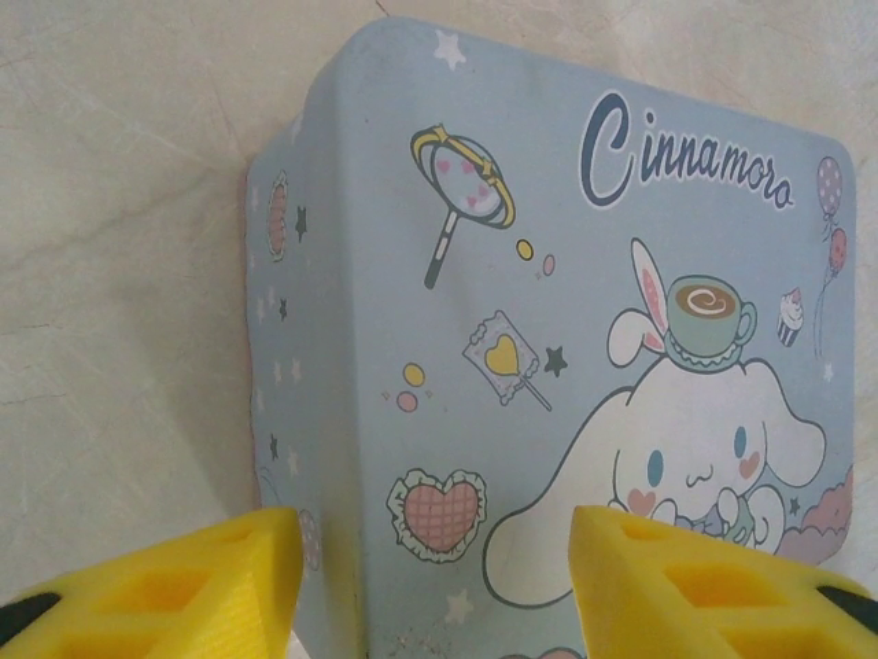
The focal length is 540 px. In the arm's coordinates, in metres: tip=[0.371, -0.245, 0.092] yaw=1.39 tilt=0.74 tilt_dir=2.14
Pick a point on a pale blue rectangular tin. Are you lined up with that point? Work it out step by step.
Pale blue rectangular tin: at (453, 412)
Where the gripper would land if lowered vertically: (435, 535)
Error right in the image ≈ 0.001 m
Error up in the image ≈ 0.022 m
Image right, in the arm's axes = (cos(yaw), sin(yaw)) = (cos(1.39), sin(1.39)) = (0.180, 0.984)
Image up, in the arm's axes = (-sin(yaw), cos(yaw)) = (-0.984, 0.180)
Move = error right × image right + error up × image up = 0.001 × (0.180, 0.984) + 0.022 × (-0.984, 0.180) = (-0.021, 0.005) m
Goal = tip + move = (0.371, -0.245) + (-0.021, 0.005) = (0.350, -0.240) m
Distance to move = √((-0.021)² + 0.005²) = 0.022 m
Lined up (within 0.02 m)? 0.022 ≥ 0.02, so no
